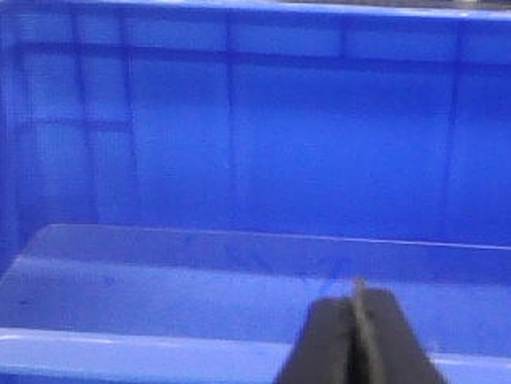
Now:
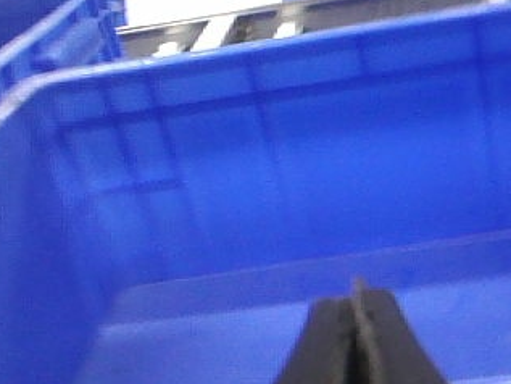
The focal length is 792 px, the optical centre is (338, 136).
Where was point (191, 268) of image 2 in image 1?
[122, 216]
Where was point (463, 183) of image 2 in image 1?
[414, 183]
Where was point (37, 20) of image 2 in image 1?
out of view
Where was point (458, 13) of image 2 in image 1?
[449, 14]
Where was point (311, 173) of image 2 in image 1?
[266, 144]
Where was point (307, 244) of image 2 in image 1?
[246, 215]
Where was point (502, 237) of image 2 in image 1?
[440, 245]
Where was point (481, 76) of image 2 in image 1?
[454, 81]
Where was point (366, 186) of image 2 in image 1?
[318, 168]
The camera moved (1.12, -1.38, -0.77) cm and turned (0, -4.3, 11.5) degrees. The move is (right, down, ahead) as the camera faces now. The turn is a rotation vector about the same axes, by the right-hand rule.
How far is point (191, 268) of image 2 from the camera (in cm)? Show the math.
In image 1: (122, 216)
Lens distortion: small
With the camera's turn undone = (122, 216) rotated by (0, 4.3, -11.5) degrees = (204, 250)
Parallax in y = 250 − 268 = -18 px
Pixels from centre = 250 − 136 = 114 px
Depth = (focal length × move down − pixels from centre × move ahead) / parallax = (792 × (-1.38) − 114 × (-0.77)) / (-18) = (-1092.96 − (-87.78)) / (-18) = -1005.18 / (-18) = 55.8 cm
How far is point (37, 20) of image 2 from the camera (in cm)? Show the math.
In image 1: out of view, so can't triangulate
Depth by eye ≈ 82.7 cm
